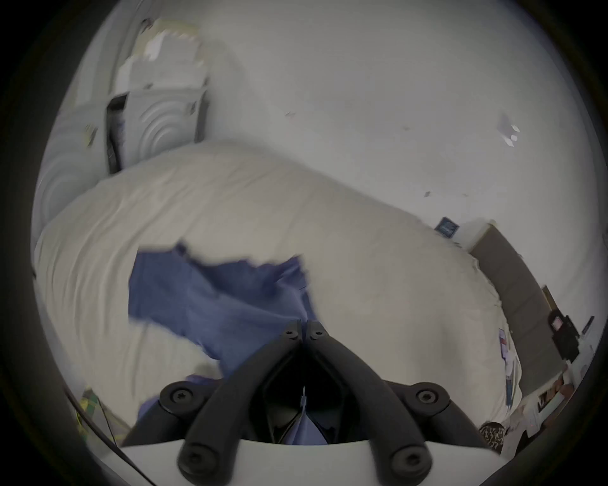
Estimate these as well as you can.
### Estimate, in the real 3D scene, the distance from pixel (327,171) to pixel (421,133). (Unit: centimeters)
63.0 cm

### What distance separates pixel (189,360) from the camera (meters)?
0.202 m

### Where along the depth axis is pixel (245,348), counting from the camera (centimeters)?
24.0 cm

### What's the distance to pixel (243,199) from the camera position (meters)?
0.532 m

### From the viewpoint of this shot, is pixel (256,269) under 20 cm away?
no

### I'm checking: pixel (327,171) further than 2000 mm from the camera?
no

